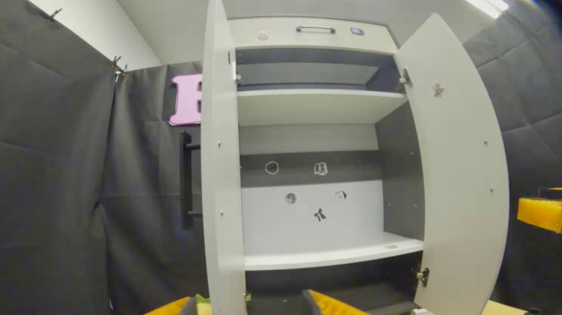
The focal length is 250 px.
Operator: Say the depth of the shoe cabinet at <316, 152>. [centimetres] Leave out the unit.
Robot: 83.0
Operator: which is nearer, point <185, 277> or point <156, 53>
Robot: point <185, 277>
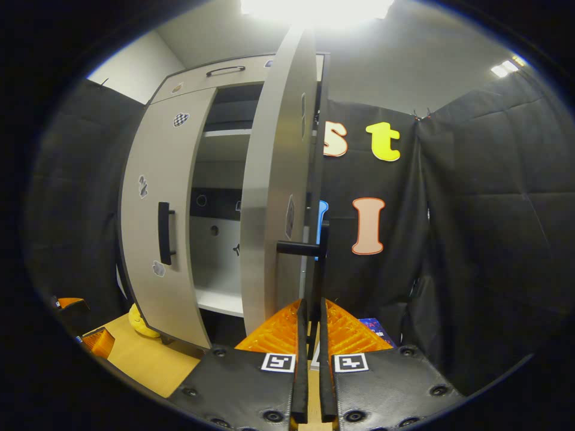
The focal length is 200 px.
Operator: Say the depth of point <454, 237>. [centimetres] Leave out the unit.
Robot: 56.2
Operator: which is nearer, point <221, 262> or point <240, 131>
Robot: point <240, 131>
